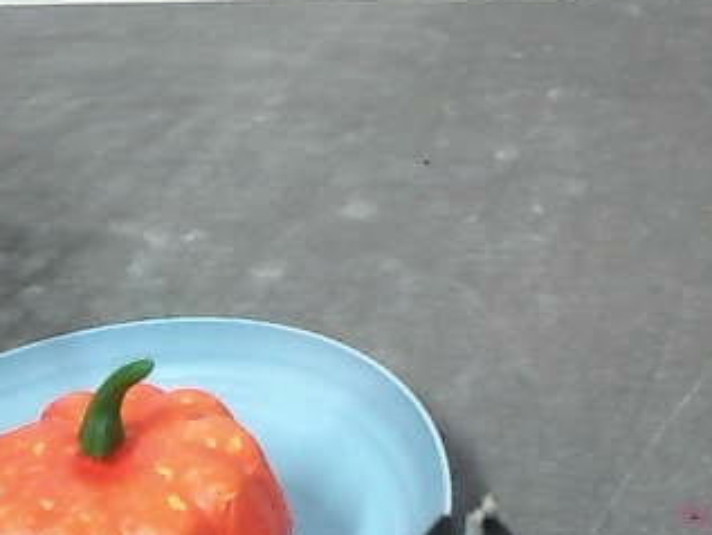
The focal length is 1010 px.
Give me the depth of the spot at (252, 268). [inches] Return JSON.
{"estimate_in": 17.2}
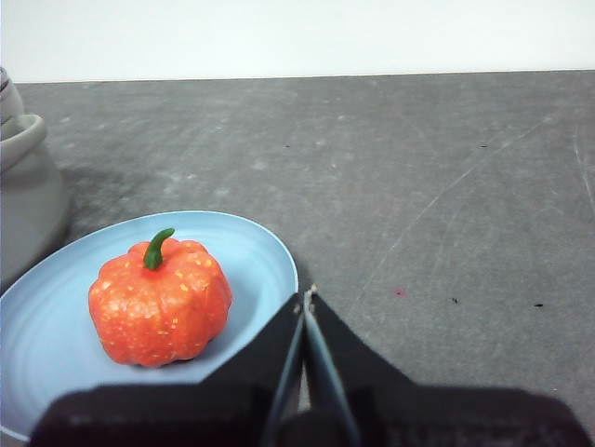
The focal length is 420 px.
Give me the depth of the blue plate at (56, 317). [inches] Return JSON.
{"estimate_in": 11.4}
